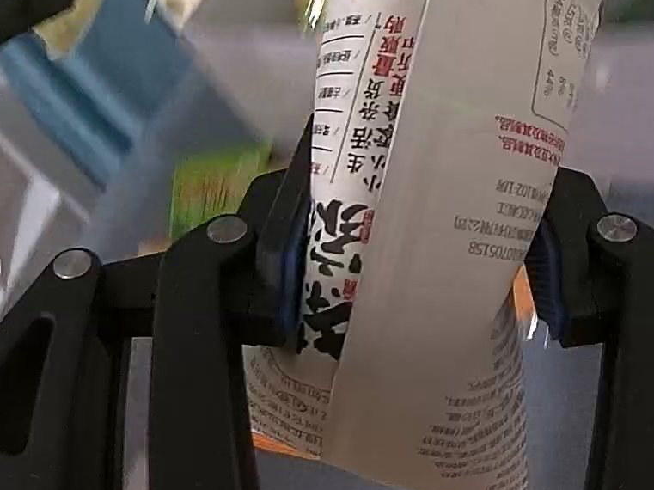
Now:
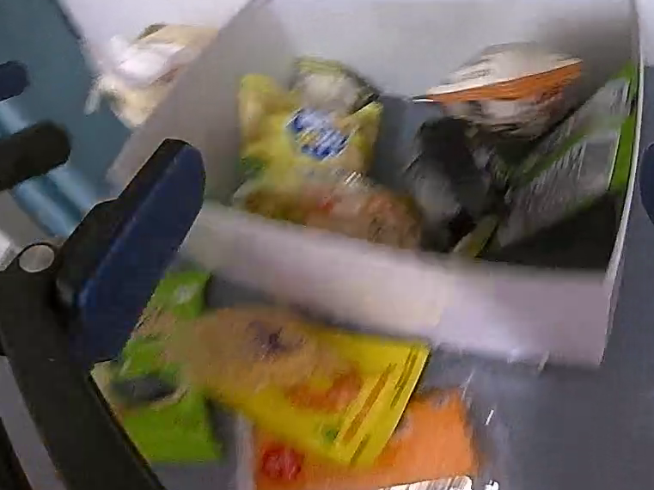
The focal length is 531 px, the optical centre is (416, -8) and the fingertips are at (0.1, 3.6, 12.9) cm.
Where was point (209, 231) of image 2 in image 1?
[263, 68]
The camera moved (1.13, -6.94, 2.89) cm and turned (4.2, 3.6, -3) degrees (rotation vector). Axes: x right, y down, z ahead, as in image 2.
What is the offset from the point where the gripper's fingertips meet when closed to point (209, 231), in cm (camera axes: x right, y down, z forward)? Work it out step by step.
In image 1: (263, 68)
Lens distortion: too large to triangulate
Estimated depth ≈ 25.3 cm
Right of the camera ≈ -11.4 cm
Down from the camera ≈ 13.1 cm
Offset = (right, down, depth) − fingertips = (-11.4, 13.1, 25.3) − (0.1, 3.6, 12.9) = (-11.5, 9.5, 12.4) cm
Between the fingers? no
